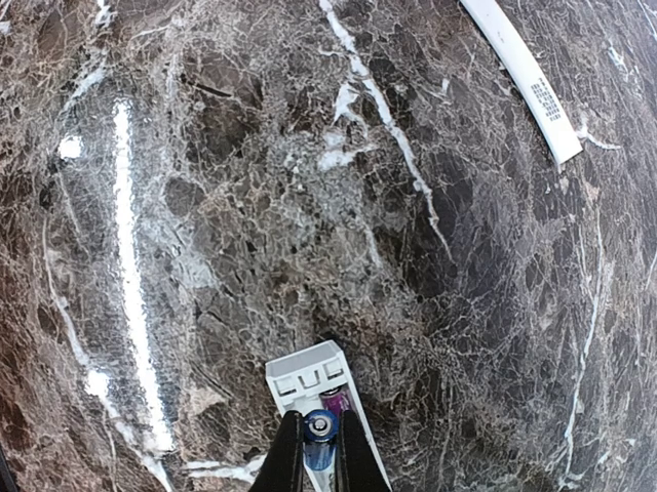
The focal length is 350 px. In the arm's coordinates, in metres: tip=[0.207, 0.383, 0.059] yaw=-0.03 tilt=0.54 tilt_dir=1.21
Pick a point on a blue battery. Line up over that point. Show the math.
Blue battery: pixel (320, 422)
Spot straight below the gripper: (320, 424)
Offset right in the image: about -0.001 m
Offset up in the image: about 0.004 m
Image right, in the arm's axes = (cos(yaw), sin(yaw)) = (cos(-0.03), sin(-0.03)) = (1.000, -0.030)
Image up, in the arm's axes = (-sin(yaw), cos(yaw)) = (0.030, 1.000)
Move = offset right * image right + offset up * image up = -0.001 * (1.000, -0.030) + 0.004 * (0.030, 1.000) = (-0.001, 0.004) m
Goal = tip + move = (0.207, 0.383) + (-0.001, 0.004) = (0.206, 0.387) m
Distance to move = sqrt((-0.001)^2 + 0.004^2) = 0.004 m
Lined up to begin with (within 0.02 m)? 0.004 < 0.02, so yes
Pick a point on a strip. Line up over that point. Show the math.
Strip: pixel (494, 23)
Spot straight below the gripper: (320, 424)
Offset right in the image: about 0.114 m
Offset up in the image: about 0.190 m
Image right, in the arm's axes = (cos(yaw), sin(yaw)) = (cos(-0.03), sin(-0.03)) = (1.000, -0.030)
Image up, in the arm's axes = (-sin(yaw), cos(yaw)) = (0.030, 1.000)
Move = offset right * image right + offset up * image up = 0.114 * (1.000, -0.030) + 0.190 * (0.030, 1.000) = (0.120, 0.187) m
Goal = tip + move = (0.207, 0.383) + (0.120, 0.187) = (0.327, 0.570) m
Distance to move = sqrt(0.120^2 + 0.187^2) = 0.222 m
Lined up to begin with (within 0.02 m)? 0.222 >= 0.02, so no
